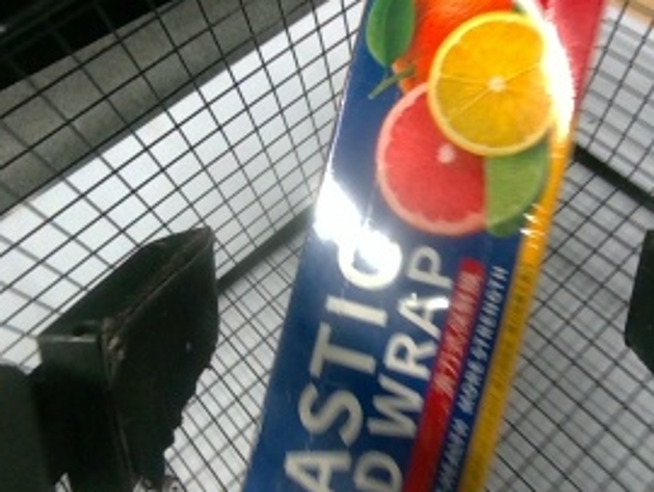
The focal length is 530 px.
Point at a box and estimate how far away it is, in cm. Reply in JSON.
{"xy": [439, 246], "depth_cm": 11.3}
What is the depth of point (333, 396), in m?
0.114
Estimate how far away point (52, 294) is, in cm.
27.1
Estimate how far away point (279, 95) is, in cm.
31.3
